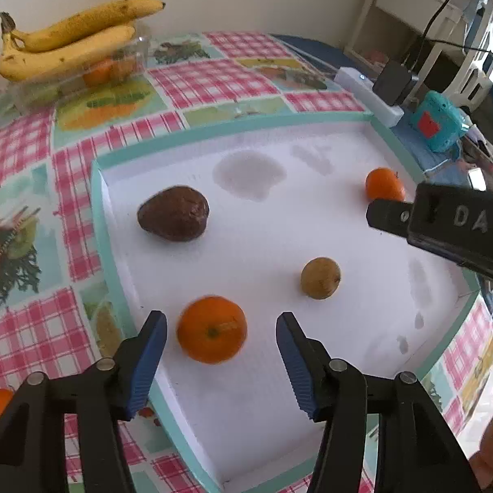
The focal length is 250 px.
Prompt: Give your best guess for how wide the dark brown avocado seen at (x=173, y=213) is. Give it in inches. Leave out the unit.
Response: 1.6

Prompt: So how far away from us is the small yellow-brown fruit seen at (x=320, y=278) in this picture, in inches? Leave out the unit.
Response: 5.5

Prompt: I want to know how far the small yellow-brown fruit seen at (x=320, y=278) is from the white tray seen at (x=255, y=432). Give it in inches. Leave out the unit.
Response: 4.0

